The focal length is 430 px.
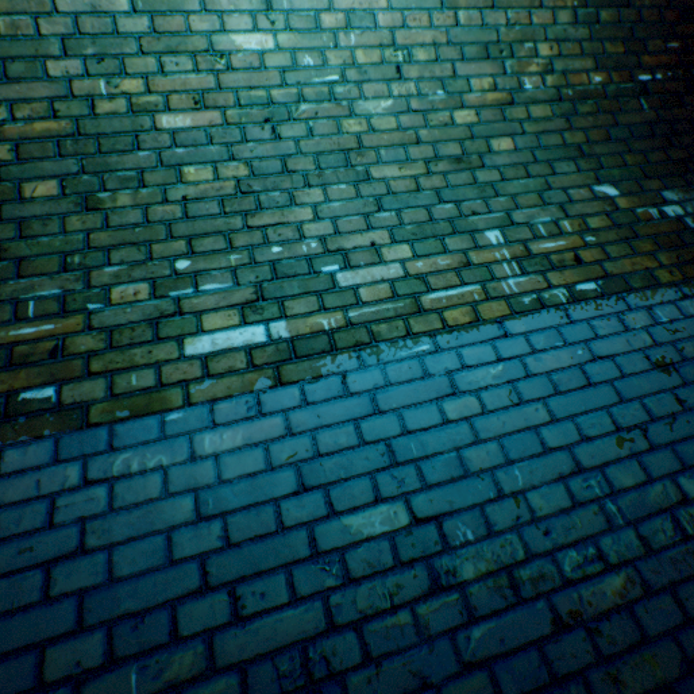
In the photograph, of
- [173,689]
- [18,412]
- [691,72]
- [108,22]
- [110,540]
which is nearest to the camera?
[173,689]

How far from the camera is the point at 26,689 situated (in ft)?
3.66

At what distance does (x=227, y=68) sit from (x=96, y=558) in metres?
2.06

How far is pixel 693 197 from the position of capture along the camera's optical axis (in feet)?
7.46

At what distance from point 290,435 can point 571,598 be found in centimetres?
97

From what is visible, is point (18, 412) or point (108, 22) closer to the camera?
point (18, 412)

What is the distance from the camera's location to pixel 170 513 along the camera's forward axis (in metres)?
1.33

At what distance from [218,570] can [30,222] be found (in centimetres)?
152

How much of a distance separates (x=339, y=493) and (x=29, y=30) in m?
2.32

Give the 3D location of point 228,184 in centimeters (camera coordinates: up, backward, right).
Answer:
(74, -192, -53)

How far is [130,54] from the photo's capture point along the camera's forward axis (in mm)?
1911

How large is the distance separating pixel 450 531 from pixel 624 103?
104 inches

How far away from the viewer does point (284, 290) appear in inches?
68.8

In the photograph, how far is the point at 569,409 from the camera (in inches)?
63.3

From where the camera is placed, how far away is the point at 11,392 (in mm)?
1461

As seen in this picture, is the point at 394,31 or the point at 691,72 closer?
the point at 394,31

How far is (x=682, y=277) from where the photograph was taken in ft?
6.54

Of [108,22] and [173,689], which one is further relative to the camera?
[108,22]

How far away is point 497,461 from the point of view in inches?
58.6

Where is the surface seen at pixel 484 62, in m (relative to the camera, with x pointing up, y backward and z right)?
(1.57, -2.28, 0.76)

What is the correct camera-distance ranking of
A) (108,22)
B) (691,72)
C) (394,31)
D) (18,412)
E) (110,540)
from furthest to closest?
(691,72) > (394,31) > (108,22) > (18,412) > (110,540)

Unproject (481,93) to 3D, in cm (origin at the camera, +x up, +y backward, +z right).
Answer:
(138, -226, 73)

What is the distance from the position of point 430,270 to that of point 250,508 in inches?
46.2
